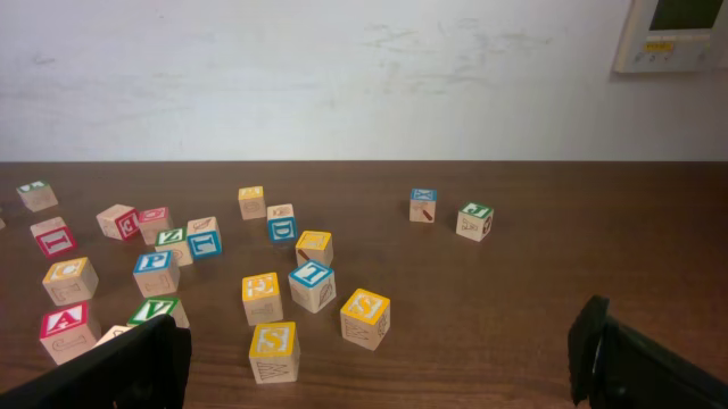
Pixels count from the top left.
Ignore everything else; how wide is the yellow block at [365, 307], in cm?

Approximately 3.0 cm.

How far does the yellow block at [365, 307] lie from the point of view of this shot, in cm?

Approximately 29.3 cm.

